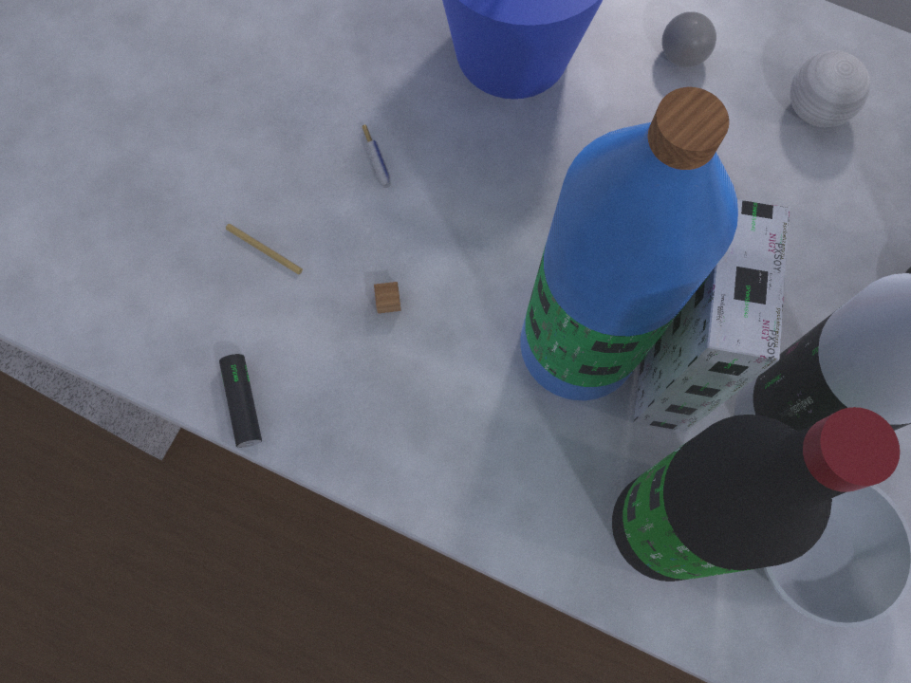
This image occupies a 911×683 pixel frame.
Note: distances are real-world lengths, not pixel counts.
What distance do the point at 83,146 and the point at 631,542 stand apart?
0.515 m

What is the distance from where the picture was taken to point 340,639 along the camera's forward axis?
58.66 inches

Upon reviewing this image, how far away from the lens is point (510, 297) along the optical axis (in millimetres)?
670

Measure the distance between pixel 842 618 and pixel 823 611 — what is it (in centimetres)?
1.3

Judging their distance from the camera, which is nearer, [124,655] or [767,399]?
[767,399]

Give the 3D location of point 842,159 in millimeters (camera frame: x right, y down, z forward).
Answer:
(310, -146, 710)

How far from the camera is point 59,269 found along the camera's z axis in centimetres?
67.0

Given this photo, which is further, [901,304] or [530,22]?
[530,22]

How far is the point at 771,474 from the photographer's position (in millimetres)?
382

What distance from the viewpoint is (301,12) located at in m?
0.743

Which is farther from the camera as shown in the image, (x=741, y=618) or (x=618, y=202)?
(x=741, y=618)

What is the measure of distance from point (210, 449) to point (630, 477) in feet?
3.644

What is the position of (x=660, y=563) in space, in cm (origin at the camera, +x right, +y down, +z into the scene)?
(12.5, 13.5, 53.9)

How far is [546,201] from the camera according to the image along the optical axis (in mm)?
694

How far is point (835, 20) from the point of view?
749 millimetres

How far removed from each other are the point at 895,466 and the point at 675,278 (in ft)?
0.437

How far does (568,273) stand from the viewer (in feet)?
1.511
